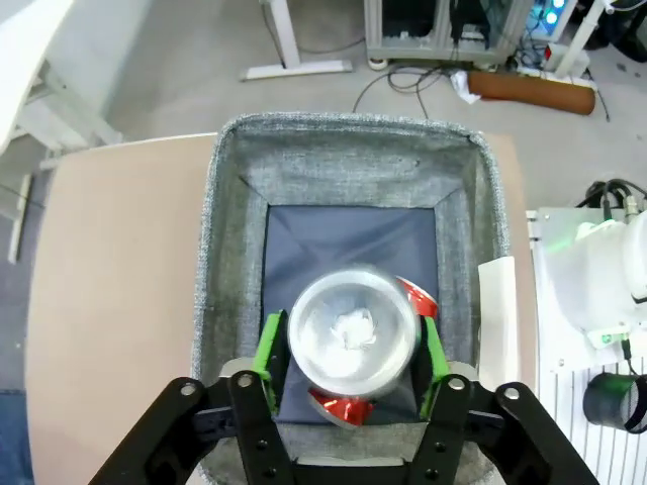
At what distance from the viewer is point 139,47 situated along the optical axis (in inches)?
60.80

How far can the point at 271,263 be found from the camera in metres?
0.35

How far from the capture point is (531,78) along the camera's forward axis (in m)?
1.17

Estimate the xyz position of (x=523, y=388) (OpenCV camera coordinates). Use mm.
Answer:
(62, 44, 96)

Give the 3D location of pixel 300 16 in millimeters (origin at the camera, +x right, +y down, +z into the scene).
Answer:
(-104, -1068, 1462)

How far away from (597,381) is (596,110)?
53.57 inches

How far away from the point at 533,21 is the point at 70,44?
6.808 feet

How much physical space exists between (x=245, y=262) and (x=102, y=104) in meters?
1.66

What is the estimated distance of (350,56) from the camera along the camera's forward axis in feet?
4.48

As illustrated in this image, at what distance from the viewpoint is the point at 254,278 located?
337mm

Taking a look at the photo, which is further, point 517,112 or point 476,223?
point 517,112

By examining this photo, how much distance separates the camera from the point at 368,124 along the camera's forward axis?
28.1 centimetres

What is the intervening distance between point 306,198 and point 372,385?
255mm

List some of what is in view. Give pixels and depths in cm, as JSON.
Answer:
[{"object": "basket", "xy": [235, 244], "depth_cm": 31.7}, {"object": "silver can", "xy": [353, 334], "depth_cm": 12.7}]

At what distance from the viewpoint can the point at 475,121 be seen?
1224mm

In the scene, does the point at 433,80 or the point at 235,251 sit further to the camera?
the point at 433,80

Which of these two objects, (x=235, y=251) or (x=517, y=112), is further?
(x=517, y=112)

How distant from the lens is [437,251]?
336 millimetres
